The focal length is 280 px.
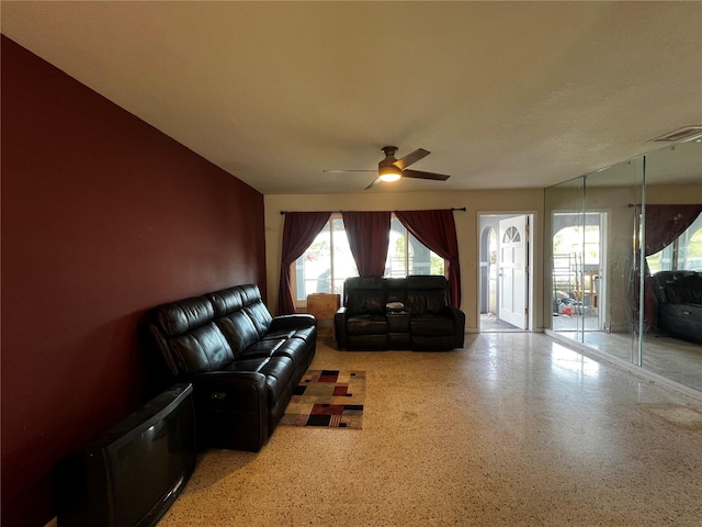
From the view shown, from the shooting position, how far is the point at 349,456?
6.49 feet

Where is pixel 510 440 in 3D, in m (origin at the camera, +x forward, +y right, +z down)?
(2.10, 1.19, 1.32)

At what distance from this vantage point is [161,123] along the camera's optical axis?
87.7 inches

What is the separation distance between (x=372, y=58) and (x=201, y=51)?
866 mm

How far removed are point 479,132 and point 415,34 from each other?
54.1 inches

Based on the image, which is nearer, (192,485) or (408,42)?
(408,42)

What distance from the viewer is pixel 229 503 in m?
1.62

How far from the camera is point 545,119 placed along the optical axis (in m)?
2.21

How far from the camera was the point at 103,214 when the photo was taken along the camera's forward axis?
1824 millimetres

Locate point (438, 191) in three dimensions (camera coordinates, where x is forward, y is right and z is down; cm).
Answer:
(486, 150, -123)

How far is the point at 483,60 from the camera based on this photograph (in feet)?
4.97

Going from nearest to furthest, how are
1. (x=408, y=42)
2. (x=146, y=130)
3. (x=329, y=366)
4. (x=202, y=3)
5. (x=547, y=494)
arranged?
(x=202, y=3), (x=408, y=42), (x=547, y=494), (x=146, y=130), (x=329, y=366)

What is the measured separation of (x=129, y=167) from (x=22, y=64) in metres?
0.73

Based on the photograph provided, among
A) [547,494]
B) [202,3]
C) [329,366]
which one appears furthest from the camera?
[329,366]

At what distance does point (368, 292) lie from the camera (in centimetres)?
466

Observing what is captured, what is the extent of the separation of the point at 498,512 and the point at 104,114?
3.35 m

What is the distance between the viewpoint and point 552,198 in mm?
4668

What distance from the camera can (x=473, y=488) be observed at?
1.70 m

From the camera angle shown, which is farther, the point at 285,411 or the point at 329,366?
the point at 329,366

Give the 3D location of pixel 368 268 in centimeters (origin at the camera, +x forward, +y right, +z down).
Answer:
(491, 29, 9)

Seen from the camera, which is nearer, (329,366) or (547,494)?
(547,494)

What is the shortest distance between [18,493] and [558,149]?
459cm

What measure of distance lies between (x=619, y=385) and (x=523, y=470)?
1977 millimetres
